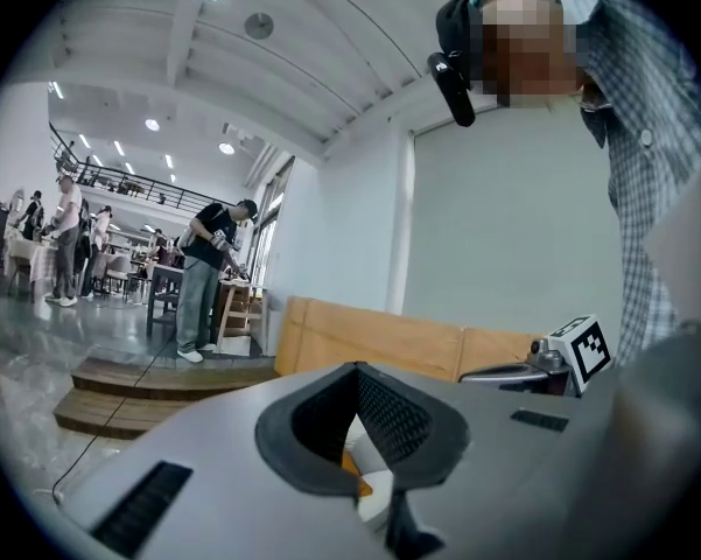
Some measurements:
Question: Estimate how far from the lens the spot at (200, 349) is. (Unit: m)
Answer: 1.355 m

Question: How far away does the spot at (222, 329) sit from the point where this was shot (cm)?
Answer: 148.0 cm

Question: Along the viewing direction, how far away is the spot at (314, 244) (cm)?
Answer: 173.7 cm

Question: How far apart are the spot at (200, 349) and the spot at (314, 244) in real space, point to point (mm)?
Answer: 1569 mm

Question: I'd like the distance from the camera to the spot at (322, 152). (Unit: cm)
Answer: 185.1 cm

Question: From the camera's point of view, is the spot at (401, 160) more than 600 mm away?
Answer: Yes

